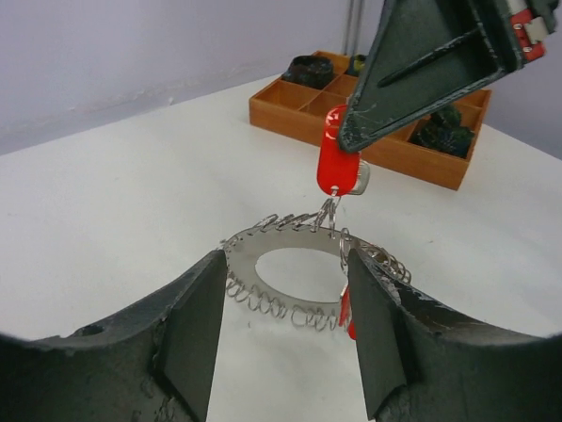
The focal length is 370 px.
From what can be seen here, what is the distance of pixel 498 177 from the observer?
53.2 centimetres

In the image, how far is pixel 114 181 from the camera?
51.6 centimetres

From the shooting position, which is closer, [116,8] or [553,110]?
[116,8]

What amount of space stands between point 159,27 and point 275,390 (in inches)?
22.74

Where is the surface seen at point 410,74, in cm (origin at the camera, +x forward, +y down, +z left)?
(17.4, -6.6, -6.3)

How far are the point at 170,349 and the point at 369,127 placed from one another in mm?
144

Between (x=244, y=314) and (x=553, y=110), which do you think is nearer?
(x=244, y=314)

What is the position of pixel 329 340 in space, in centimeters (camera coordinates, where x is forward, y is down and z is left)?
(34.6, 12.2, -4.6)

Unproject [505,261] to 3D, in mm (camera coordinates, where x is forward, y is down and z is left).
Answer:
(417, 59, -262)

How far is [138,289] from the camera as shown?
0.386m

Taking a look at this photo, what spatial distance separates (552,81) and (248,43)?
0.542 meters

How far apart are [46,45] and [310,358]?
0.554m

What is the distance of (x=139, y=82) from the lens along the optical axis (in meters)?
0.639

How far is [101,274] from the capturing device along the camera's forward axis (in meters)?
0.399

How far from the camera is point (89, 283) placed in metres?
0.392

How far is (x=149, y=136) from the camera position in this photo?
1.973ft

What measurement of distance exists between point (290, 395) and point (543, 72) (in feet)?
2.083

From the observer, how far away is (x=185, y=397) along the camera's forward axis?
9.1 centimetres

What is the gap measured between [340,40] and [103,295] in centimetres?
76.9

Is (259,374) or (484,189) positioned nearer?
(259,374)

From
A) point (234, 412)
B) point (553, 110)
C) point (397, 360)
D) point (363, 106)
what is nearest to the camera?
point (397, 360)

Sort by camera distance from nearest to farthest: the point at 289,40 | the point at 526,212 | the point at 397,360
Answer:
the point at 397,360 → the point at 526,212 → the point at 289,40

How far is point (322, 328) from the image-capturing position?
35.4 centimetres
